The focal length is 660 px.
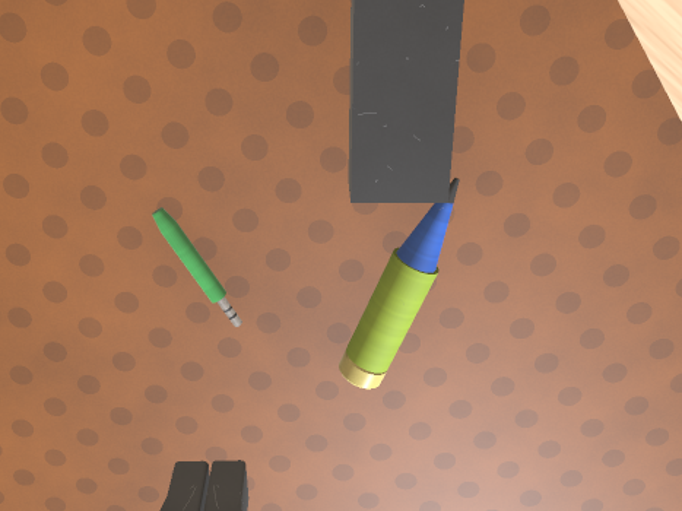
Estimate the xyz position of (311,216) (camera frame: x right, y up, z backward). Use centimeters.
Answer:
(-1.1, 1.4, -23.7)

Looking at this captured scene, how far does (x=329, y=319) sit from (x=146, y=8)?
129 mm

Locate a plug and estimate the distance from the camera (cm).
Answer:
(194,262), 23.6 cm

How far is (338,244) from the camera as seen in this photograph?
0.793ft

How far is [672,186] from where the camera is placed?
235 millimetres

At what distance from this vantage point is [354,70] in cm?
19.3

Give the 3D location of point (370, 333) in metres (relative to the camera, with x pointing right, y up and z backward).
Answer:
(0.010, -0.028, -0.240)

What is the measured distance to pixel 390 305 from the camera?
0.768 ft

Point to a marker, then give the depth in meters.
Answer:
[396,298], 0.232 meters

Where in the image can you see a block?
(403, 83)

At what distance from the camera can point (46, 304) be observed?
0.25 m

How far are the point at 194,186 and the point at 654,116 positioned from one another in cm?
15.8

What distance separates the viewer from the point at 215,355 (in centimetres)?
26.1

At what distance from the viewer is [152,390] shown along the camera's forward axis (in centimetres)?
26.8

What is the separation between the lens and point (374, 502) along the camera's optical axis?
0.30m
